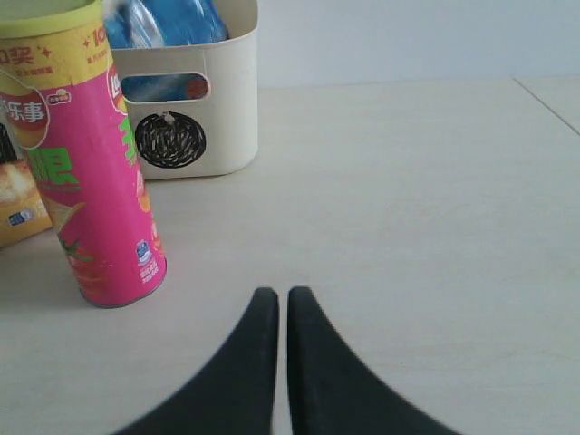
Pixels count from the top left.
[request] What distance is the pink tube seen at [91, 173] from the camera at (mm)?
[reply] From where the picture was taken, the pink tube seen at [91, 173] is about 264 mm away.
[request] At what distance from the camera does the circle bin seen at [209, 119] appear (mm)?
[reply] The distance between the lens and the circle bin seen at [209, 119] is 425 mm.
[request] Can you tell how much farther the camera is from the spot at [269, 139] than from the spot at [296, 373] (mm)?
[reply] Along the optical axis, the spot at [269, 139] is offset behind the spot at [296, 373] by 450 mm.
